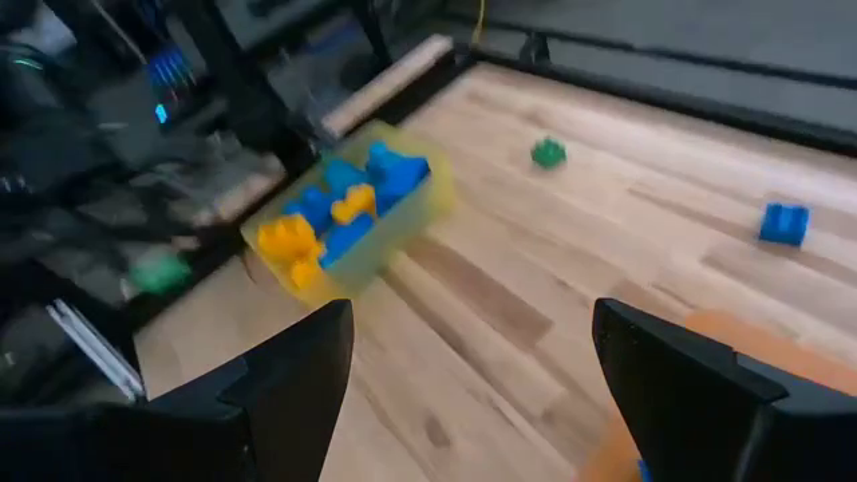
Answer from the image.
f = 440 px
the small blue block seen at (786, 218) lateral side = right
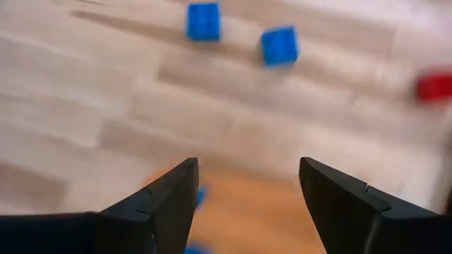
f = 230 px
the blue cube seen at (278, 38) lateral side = right
